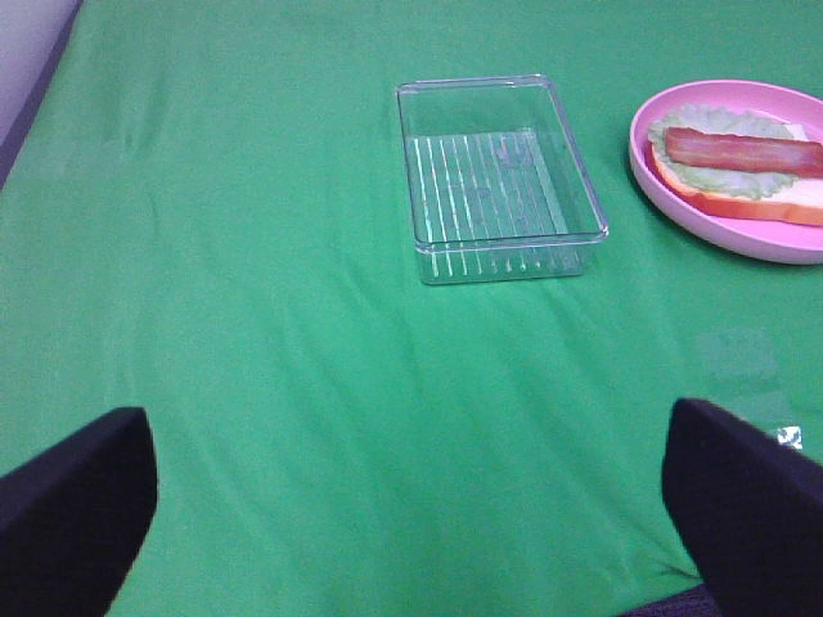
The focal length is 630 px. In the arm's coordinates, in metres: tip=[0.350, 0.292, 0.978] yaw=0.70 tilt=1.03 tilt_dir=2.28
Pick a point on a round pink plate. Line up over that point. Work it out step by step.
Round pink plate: pixel (773, 241)
Spot straight below the gripper: below the picture
Offset right in the picture ≈ 0.260 m
Offset up in the picture ≈ 0.251 m
Picture right, in the arm's axes = (cos(yaw), sin(yaw)) = (cos(0.70), sin(0.70)) = (0.765, 0.644)
Picture up, in the arm's axes = (-sin(yaw), cos(yaw)) = (-0.644, 0.765)
Move = offset right × picture right + offset up × picture up = 0.260 × (0.765, 0.644) + 0.251 × (-0.644, 0.765) = (0.037, 0.359) m
Goal = tip + move = (0.350, 0.292) + (0.037, 0.359) = (0.387, 0.651) m
Distance to move = √(0.037² + 0.359²) = 0.361 m
Already lined up (within 0.02 m)? 0.361 ≥ 0.02, so no
